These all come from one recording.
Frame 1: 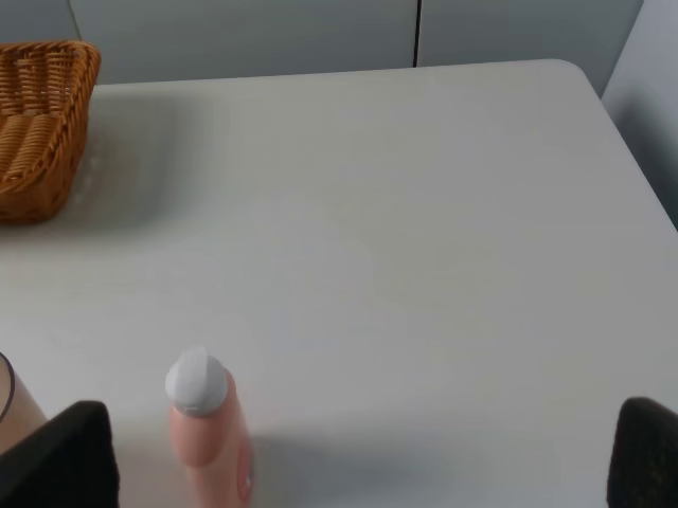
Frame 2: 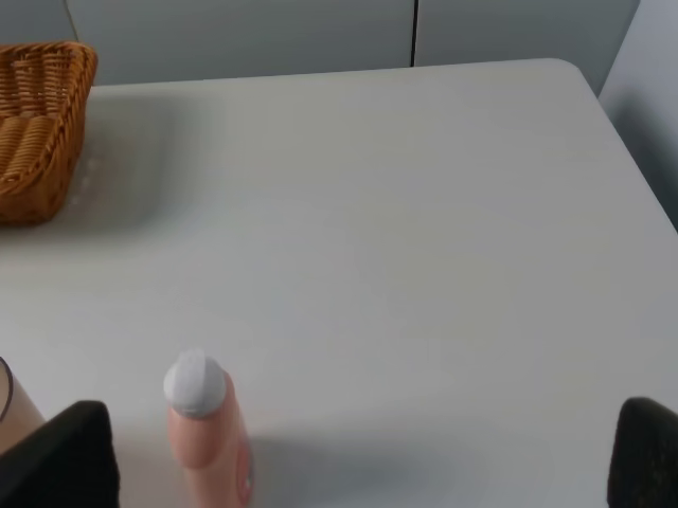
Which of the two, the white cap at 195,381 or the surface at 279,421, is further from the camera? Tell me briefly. The surface at 279,421.
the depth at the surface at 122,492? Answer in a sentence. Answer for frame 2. That's 37.6 centimetres.
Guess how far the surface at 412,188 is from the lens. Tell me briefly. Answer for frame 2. Roughly 54.3 centimetres from the viewpoint.
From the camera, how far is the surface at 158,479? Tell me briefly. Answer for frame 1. Close to 38.0 centimetres.
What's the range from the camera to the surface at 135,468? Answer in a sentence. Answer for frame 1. That's 38.5 centimetres.
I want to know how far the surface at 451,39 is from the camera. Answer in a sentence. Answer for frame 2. That's 77.2 centimetres.
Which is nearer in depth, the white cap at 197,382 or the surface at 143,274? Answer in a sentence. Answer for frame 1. It looks like the white cap at 197,382 is nearer.
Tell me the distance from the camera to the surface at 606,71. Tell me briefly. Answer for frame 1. Close to 81.1 centimetres.
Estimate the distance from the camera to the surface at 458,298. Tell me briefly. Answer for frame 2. Close to 46.4 centimetres.
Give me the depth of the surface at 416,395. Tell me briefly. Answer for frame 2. 41.3 centimetres or so.
